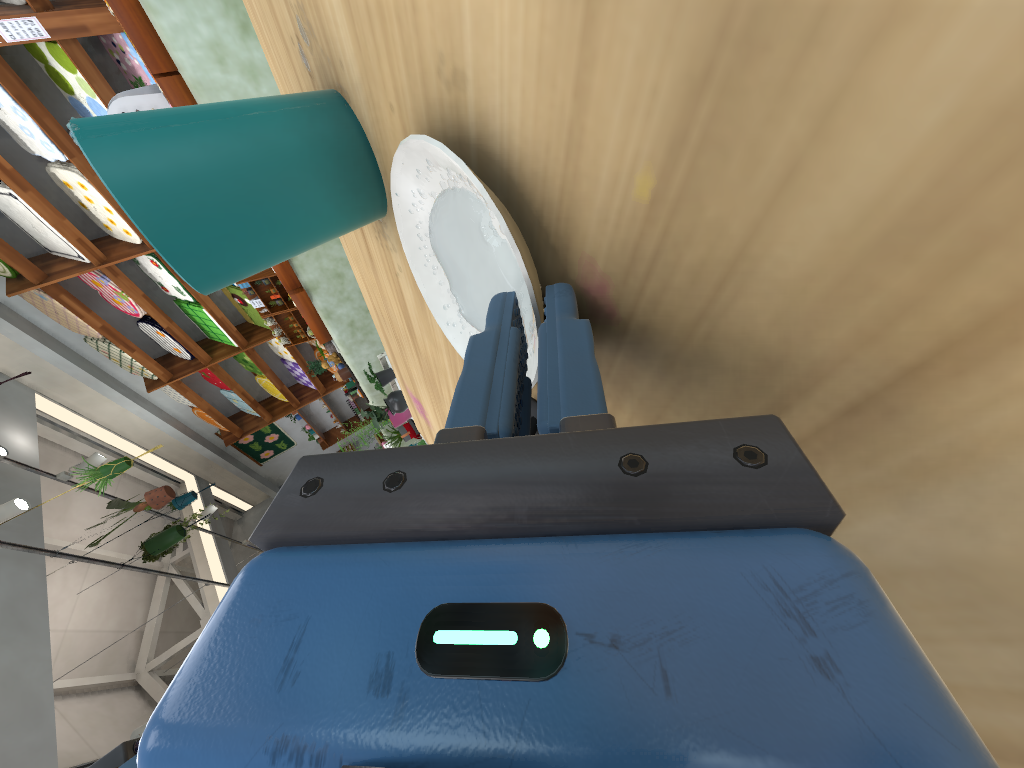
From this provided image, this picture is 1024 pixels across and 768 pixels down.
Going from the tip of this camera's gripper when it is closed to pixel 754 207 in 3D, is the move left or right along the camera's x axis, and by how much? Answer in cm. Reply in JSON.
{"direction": "right", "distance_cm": 4.3}

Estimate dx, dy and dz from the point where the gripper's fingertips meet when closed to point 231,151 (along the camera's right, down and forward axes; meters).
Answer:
(-0.160, -0.097, 0.043)

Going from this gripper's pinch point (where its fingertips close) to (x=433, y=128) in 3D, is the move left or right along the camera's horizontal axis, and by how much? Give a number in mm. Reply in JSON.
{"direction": "left", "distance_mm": 45}

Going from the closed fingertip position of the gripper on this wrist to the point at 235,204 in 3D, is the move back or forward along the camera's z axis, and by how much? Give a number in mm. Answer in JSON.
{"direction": "forward", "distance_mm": 48}

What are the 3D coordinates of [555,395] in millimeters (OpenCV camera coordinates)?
(11, 3, 92)

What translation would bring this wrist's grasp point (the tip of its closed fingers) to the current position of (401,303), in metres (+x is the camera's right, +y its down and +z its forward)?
(-0.124, -0.056, 0.222)

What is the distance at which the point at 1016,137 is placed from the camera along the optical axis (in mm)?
49

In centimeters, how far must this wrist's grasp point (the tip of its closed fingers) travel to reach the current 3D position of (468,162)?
7.3

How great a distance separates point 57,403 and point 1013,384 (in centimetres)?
560.6

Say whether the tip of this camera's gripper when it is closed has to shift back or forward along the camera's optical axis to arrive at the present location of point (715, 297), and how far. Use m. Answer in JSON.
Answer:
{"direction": "back", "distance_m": 0.055}

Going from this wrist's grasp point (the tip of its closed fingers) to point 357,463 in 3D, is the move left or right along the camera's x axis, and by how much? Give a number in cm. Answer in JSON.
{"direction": "left", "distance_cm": 4.2}

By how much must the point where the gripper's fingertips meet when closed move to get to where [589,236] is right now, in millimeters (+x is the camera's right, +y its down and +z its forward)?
(16, -22, -30)

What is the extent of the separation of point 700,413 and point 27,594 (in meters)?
4.047

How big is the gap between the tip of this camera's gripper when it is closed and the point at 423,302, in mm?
185

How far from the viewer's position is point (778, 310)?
85 millimetres

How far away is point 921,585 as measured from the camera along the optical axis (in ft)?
0.298

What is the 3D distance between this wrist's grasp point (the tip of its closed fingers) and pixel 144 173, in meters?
0.206

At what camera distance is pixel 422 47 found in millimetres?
140

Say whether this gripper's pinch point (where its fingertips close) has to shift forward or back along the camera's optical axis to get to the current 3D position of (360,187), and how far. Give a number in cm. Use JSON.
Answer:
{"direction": "forward", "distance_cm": 8.5}

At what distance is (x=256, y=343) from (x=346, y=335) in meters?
2.683
